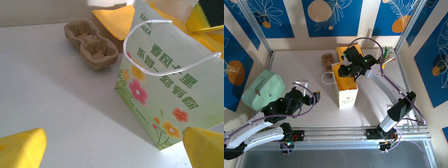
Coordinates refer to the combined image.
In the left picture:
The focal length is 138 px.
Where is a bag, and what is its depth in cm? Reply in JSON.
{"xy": [168, 91], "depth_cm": 23.4}
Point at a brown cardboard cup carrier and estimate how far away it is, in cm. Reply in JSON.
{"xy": [92, 46], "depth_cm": 44.0}
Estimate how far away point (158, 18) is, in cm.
19.6
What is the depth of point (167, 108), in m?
0.254
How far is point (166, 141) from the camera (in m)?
0.301
